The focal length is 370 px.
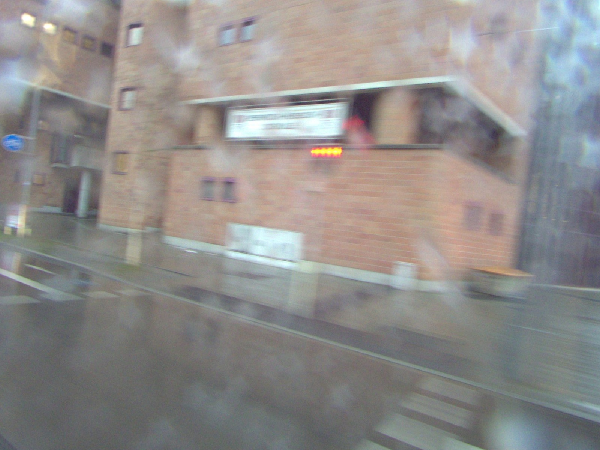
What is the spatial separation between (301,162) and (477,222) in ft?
22.4

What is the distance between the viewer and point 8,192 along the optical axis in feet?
91.1

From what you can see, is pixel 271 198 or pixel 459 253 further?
pixel 271 198

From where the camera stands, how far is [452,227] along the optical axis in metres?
12.4

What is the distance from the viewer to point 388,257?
12297mm

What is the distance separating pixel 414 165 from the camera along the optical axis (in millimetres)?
12087

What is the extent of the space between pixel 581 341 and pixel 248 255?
10.4m

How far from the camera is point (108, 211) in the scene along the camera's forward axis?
779 inches

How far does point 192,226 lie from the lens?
54.6 feet

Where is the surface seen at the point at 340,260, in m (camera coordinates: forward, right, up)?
(13.11, 1.42, -1.21)

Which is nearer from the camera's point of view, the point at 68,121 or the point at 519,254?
the point at 519,254

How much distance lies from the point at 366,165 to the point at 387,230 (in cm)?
229

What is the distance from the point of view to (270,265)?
14036 millimetres

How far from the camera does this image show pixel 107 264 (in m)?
10.3

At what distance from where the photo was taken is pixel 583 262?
19.1m

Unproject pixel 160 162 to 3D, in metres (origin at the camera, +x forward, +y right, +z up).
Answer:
(19.52, -7.41, 3.20)

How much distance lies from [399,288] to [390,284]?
0.50 metres

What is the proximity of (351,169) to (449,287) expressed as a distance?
5.13m

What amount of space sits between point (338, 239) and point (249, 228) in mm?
3623

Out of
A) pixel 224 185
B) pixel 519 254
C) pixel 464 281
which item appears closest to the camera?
pixel 464 281

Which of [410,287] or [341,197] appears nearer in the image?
[410,287]

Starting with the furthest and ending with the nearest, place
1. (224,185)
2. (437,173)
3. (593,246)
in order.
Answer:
(593,246) → (224,185) → (437,173)

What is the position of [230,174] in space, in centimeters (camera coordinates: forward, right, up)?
(1580, -298, 205)
